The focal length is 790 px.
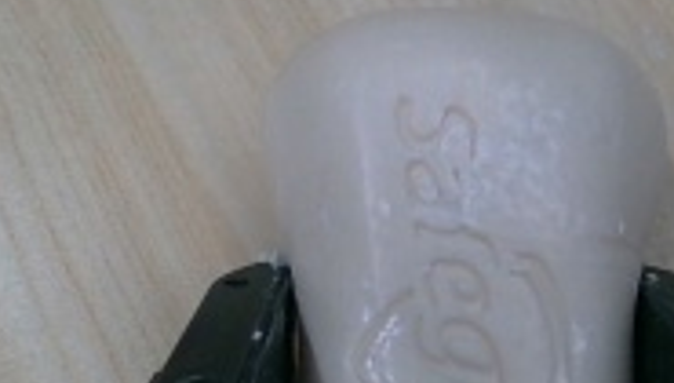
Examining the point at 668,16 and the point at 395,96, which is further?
the point at 668,16

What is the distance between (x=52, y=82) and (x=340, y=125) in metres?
0.064

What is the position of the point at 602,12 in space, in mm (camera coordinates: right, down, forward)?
(43, -28, 127)

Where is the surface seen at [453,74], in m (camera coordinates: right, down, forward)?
(0.012, -0.012, 0.080)

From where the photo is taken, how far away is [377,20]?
87mm

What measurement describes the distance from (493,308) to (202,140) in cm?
6.3

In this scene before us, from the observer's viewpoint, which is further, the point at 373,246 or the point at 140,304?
the point at 140,304

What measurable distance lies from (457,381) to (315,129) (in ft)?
0.097

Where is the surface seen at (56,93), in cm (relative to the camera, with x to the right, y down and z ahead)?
(-4.3, -1.5, 12.6)

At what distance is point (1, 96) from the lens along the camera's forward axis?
12.6 centimetres

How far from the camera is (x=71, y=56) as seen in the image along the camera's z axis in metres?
0.128

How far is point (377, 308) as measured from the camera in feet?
0.246

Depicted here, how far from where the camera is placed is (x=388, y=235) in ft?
0.252

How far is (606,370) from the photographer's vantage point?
0.076 m

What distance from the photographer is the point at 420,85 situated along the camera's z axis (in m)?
0.080

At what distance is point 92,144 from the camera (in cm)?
12.3

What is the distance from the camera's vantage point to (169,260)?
11.7 cm

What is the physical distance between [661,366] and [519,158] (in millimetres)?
26

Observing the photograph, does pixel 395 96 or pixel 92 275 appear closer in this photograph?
pixel 395 96

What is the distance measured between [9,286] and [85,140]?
0.024 metres
